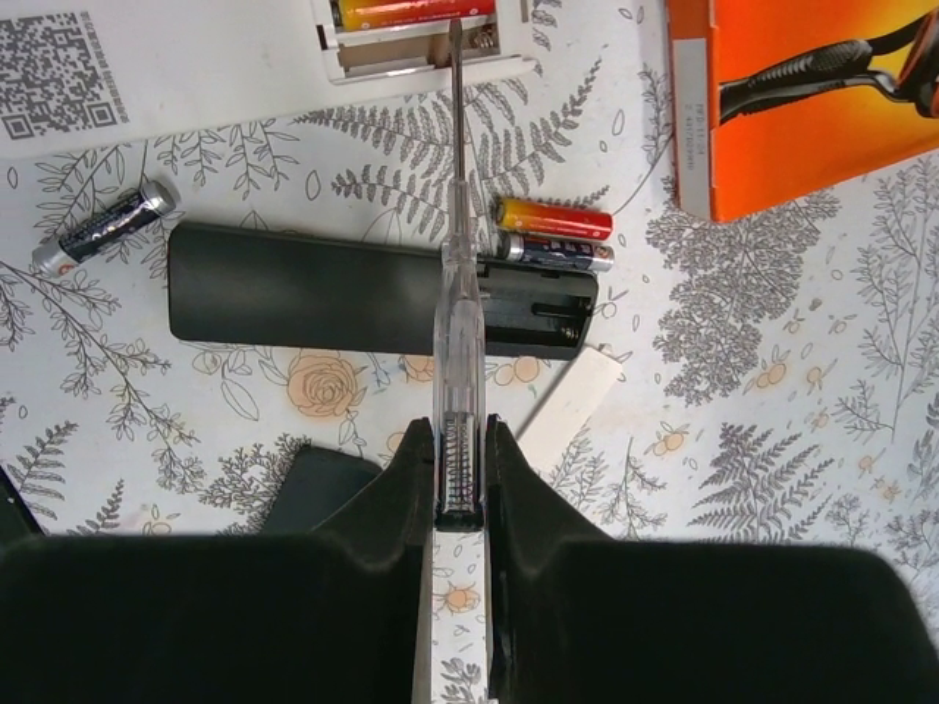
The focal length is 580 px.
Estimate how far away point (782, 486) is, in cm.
32.0
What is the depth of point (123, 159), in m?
0.170
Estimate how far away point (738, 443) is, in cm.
29.5
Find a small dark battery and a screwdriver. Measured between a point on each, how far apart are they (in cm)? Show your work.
Small dark battery: pixel (144, 206), depth ~ 16.9 cm
Screwdriver: pixel (458, 321), depth ~ 13.7 cm
Gap across the image ~ 10.0 cm
Depth gap = 16.9 - 13.7 = 3.2 cm
Total distance = sqrt(gap across the image**2 + depth gap**2) = sqrt(10.0**2 + 3.2**2) = 10.5 cm
